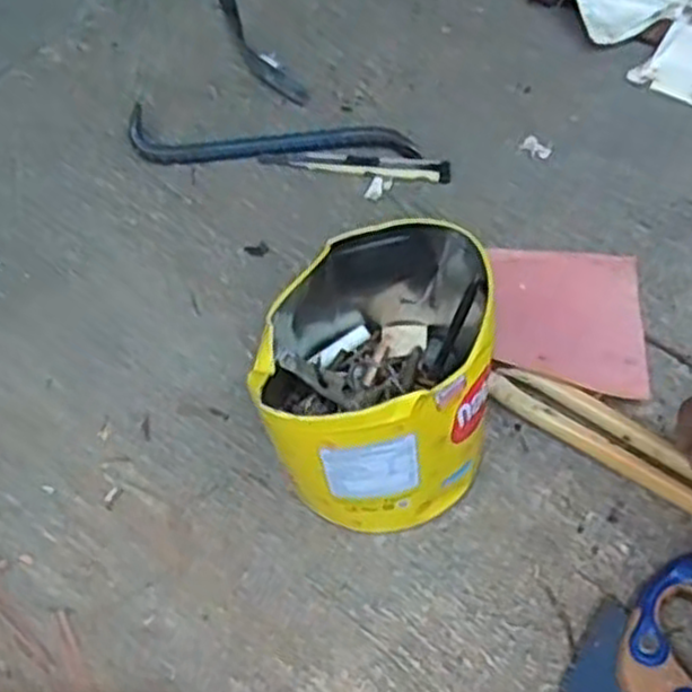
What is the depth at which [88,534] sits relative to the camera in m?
0.598

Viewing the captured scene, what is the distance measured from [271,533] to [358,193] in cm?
32.1

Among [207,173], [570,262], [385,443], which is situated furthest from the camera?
[207,173]

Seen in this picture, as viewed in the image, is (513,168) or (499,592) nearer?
(499,592)

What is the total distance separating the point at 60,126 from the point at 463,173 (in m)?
0.383

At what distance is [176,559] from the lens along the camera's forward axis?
1.927 feet

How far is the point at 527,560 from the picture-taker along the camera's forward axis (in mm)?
577

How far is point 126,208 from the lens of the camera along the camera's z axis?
761 millimetres

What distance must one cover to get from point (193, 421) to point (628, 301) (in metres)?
0.356

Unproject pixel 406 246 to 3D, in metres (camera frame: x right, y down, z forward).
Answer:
(0.040, -0.065, 0.564)

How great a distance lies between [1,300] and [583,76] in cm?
57.0

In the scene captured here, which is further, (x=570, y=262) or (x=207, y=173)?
(x=207, y=173)

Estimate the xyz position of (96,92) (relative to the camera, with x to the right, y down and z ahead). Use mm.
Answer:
(-244, -248, 847)

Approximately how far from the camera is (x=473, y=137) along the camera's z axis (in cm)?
79.9

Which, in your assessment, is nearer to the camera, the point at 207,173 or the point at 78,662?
the point at 78,662

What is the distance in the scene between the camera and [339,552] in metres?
0.586

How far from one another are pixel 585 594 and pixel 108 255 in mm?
465

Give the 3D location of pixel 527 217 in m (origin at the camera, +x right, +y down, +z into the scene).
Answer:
(0.157, -0.111, 0.743)

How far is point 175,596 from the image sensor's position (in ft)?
1.885

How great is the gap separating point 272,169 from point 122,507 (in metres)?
0.334

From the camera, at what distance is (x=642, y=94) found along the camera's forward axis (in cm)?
81.5

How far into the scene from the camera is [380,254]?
1.857 feet

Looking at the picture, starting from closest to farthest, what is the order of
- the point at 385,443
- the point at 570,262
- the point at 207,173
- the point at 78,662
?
the point at 385,443, the point at 78,662, the point at 570,262, the point at 207,173
